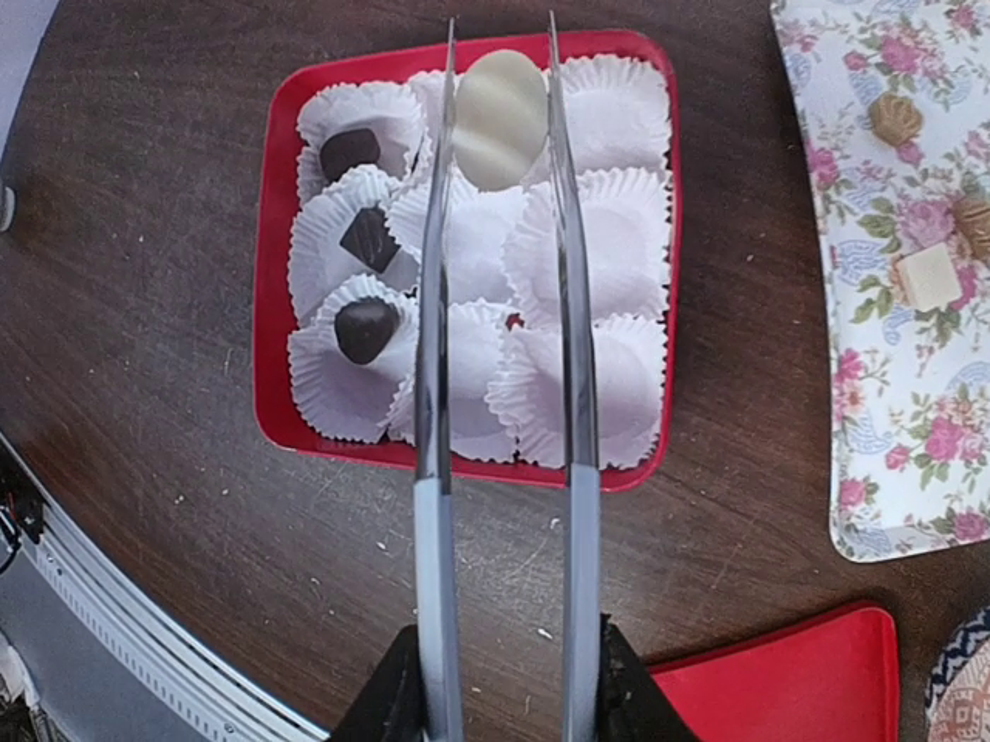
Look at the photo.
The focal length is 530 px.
measured fingertip distance to the red box @ x=466, y=452: 139 millimetres.
side offset the floral tray @ x=867, y=466: 178 millimetres right.
